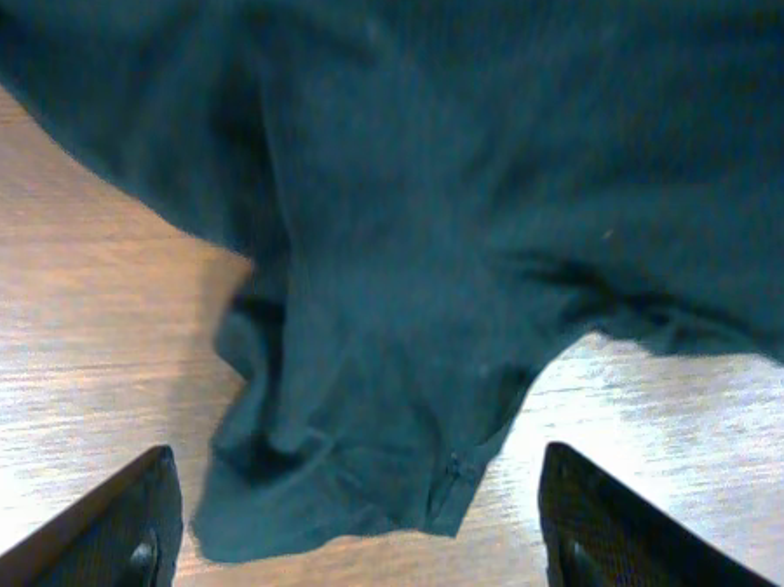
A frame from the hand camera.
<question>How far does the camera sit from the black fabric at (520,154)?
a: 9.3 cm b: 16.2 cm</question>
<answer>b</answer>
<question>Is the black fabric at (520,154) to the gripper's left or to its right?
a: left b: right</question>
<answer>b</answer>
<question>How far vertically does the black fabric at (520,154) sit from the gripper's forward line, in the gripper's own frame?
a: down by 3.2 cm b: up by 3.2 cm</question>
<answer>b</answer>
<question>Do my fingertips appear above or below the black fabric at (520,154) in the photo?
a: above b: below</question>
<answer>b</answer>
